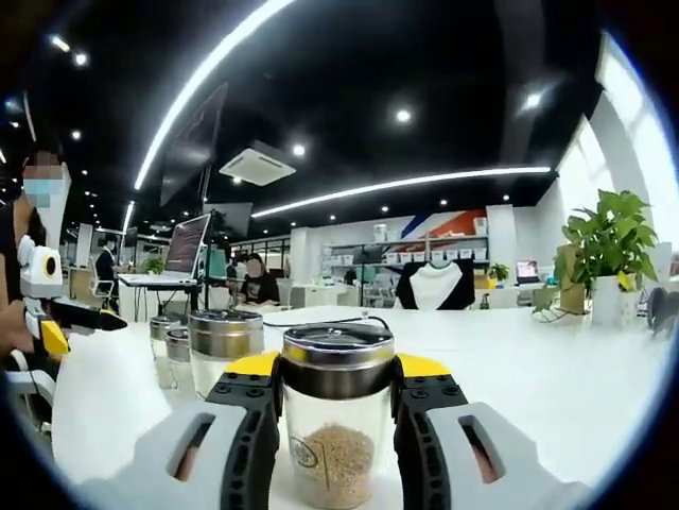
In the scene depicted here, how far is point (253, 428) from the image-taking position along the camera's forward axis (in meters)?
0.05

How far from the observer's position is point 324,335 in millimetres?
104

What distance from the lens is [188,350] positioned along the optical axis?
0.507 feet

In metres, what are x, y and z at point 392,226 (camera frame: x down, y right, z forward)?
(-0.721, 1.393, 5.569)

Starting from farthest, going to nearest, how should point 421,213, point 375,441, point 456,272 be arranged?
point 421,213
point 456,272
point 375,441

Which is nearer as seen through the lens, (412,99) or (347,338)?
(347,338)

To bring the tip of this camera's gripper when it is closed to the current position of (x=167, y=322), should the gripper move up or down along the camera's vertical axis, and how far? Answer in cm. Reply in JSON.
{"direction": "down", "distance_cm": 2.4}

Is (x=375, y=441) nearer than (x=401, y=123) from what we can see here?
Yes

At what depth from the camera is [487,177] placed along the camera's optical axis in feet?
11.94

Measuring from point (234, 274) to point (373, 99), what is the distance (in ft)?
8.91

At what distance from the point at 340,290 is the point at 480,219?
3.37 metres

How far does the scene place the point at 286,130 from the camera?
2707mm

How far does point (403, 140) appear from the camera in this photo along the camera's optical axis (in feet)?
9.58

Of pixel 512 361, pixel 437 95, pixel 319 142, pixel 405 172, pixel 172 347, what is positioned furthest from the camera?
pixel 405 172

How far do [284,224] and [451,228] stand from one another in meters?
4.30

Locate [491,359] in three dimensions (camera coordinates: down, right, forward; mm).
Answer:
(184, 273, 295)

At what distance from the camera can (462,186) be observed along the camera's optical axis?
415.6 cm

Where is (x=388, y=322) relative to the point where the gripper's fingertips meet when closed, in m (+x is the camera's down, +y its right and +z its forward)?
(0.177, 0.167, 0.609)

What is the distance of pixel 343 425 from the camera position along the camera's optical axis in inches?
3.04

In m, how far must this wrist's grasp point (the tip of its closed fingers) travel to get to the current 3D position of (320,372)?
0.05

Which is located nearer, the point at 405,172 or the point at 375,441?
the point at 375,441

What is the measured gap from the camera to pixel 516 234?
3.68 m

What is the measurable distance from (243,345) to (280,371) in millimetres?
38

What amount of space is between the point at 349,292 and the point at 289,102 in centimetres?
336.4

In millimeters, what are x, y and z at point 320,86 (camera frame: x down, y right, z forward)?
(-1844, -178, 1946)

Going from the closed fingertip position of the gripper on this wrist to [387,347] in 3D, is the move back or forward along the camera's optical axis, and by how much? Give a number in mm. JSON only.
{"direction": "back", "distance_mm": 34}

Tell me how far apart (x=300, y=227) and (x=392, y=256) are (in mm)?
2705
